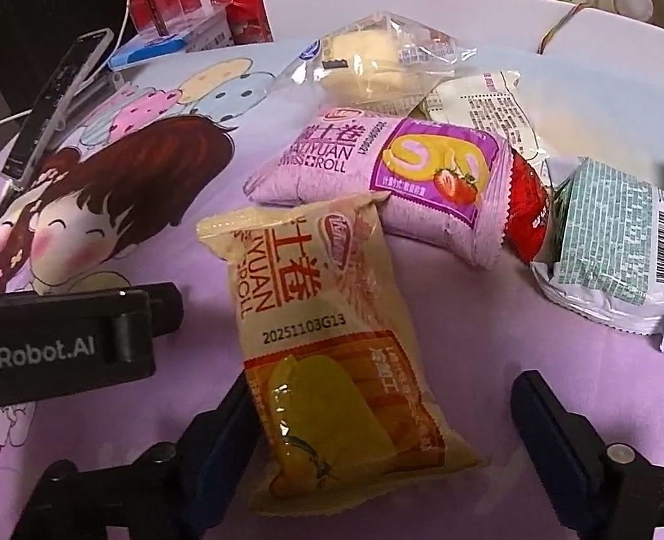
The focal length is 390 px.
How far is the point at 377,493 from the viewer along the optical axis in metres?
0.088

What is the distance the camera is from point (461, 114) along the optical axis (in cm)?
17.1

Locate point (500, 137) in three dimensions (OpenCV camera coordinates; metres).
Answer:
(0.069, -0.056, 0.146)

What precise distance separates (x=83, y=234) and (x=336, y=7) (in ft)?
0.873

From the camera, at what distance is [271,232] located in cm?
10.6

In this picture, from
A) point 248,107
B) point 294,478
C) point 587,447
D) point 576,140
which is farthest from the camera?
point 248,107

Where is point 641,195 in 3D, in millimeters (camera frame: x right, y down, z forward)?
(117, -29, 114)

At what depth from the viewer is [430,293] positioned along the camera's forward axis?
139mm

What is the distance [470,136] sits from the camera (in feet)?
0.455

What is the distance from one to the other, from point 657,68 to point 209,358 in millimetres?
366

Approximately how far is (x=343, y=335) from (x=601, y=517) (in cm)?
7.1

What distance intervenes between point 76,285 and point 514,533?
0.707 ft

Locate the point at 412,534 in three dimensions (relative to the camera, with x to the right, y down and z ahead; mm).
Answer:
(21, 77, 94)

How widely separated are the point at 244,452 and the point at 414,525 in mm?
53

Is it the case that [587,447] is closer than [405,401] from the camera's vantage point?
Yes

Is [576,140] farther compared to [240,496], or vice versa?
[576,140]

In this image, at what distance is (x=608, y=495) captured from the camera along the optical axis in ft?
0.176

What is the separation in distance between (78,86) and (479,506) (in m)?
0.407

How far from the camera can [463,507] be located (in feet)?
0.314

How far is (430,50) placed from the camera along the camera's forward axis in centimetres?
17.4

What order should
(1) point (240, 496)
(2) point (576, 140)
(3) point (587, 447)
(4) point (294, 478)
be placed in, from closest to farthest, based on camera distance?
1. (3) point (587, 447)
2. (4) point (294, 478)
3. (1) point (240, 496)
4. (2) point (576, 140)

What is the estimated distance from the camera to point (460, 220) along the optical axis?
0.414ft
